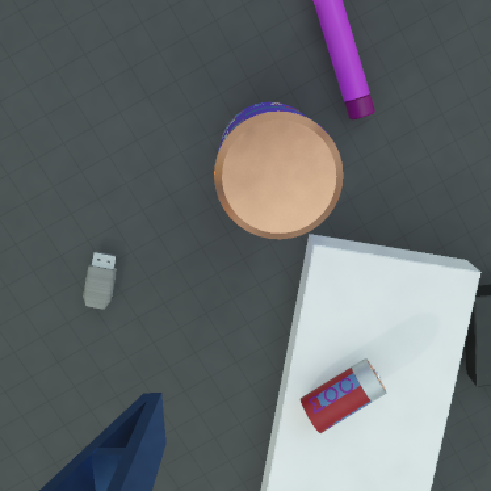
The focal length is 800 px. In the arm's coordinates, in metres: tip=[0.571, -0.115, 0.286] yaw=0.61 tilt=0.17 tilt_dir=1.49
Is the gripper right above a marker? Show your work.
Marker: pixel (336, 29)
Going straight down, the gripper lands at: (291, 192)
Offset right in the image ≈ 0.037 m
Offset up in the image ≈ 0.085 m
Image right, in the arm's axes = (cos(yaw), sin(yaw)) = (cos(0.61), sin(0.61)) = (0.820, 0.573)
Image up, in the arm's axes = (-sin(yaw), cos(yaw)) = (-0.573, 0.820)
Move = offset right * image right + offset up * image up = 0.037 * (0.820, 0.573) + 0.085 * (-0.573, 0.820) = (-0.018, 0.091) m
New position = tip + move = (0.571, -0.115) + (-0.018, 0.091) = (0.553, -0.024) m
Distance to move = sqrt((-0.018)^2 + 0.091^2) = 0.093 m
Lined up (within 0.02 m)? 0.093 >= 0.02, so no
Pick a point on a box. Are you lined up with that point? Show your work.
Box: pixel (394, 431)
Going straight down, the gripper lands at: (291, 192)
Offset right in the image ≈ 0.072 m
Offset up in the image ≈ -0.176 m
Image right, in the arm's axes = (cos(yaw), sin(yaw)) = (cos(0.61), sin(0.61)) = (0.820, 0.573)
Image up, in the arm's axes = (-sin(yaw), cos(yaw)) = (-0.573, 0.820)
Move = offset right * image right + offset up * image up = 0.072 * (0.820, 0.573) + (-0.176) * (-0.573, 0.820) = (0.160, -0.103) m
New position = tip + move = (0.571, -0.115) + (0.160, -0.103) = (0.731, -0.218) m
Distance to move = sqrt(0.160^2 + (-0.103)^2) = 0.190 m
Lined up (within 0.02 m)? 0.190 >= 0.02, so no
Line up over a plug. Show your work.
Plug: pixel (100, 280)
Going straight down, the gripper lands at: (291, 192)
Offset right in the image ≈ -0.117 m
Offset up in the image ≈ -0.072 m
Image right, in the arm's axes = (cos(yaw), sin(yaw)) = (cos(0.61), sin(0.61)) = (0.820, 0.573)
Image up, in the arm's axes = (-sin(yaw), cos(yaw)) = (-0.573, 0.820)
Move = offset right * image right + offset up * image up = -0.117 * (0.820, 0.573) + (-0.072) * (-0.573, 0.820) = (-0.055, -0.126) m
New position = tip + move = (0.571, -0.115) + (-0.055, -0.126) = (0.516, -0.241) m
Distance to move = sqrt((-0.055)^2 + (-0.126)^2) = 0.137 m
Already lined up (within 0.02 m)? 0.137 >= 0.02, so no
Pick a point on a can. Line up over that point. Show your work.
Can: pixel (277, 171)
Going straight down, the gripper lands at: (291, 192)
Offset right in the image ≈ -0.006 m
Offset up in the image ≈ 0.012 m
Image right, in the arm's axes = (cos(yaw), sin(yaw)) = (cos(0.61), sin(0.61)) = (0.820, 0.573)
Image up, in the arm's axes = (-sin(yaw), cos(yaw)) = (-0.573, 0.820)
Move = offset right * image right + offset up * image up = -0.006 * (0.820, 0.573) + 0.012 * (-0.573, 0.820) = (-0.012, 0.006) m
New position = tip + move = (0.571, -0.115) + (-0.012, 0.006) = (0.559, -0.109) m
Distance to move = sqrt((-0.012)^2 + 0.006^2) = 0.013 m
Already lined up (within 0.02 m)? 0.013 < 0.02, so yes
